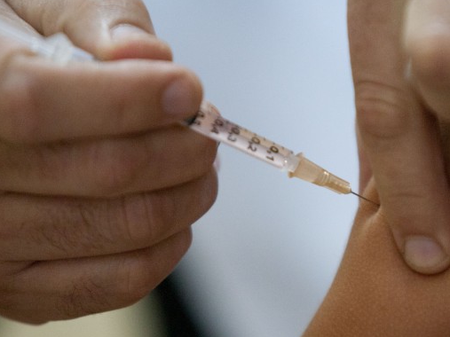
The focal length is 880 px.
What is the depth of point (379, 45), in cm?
21.6
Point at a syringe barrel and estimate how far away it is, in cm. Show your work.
Pixel: (240, 138)
Endpoints: (196, 115), (296, 166)
Size in pixels = sqrt((296 - 196)**2 + (166 - 115)**2) = 112 px
Real size ~ 2.9 cm
Distance from the camera = focal length * real size / size in pixels = 880 * 2.9 / 112 = 22.8 cm
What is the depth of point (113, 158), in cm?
21.0
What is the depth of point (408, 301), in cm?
21.2
